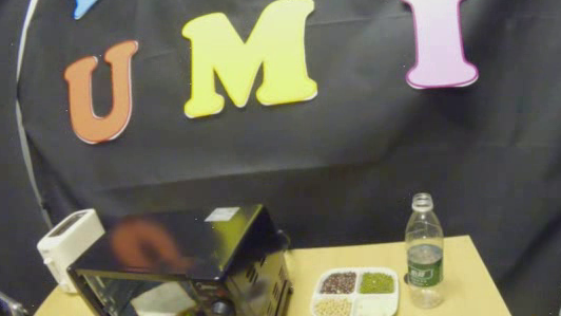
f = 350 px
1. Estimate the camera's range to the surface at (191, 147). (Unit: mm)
I'd say 917 millimeters.
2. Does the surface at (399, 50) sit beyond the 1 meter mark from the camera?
no
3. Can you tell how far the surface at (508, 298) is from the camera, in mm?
I'd estimate 792 millimeters.
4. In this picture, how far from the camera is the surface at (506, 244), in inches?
I'd say 29.6 inches.
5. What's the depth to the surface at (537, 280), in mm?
About 754 millimeters from the camera.
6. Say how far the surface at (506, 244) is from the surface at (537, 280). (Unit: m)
0.220 meters or so.
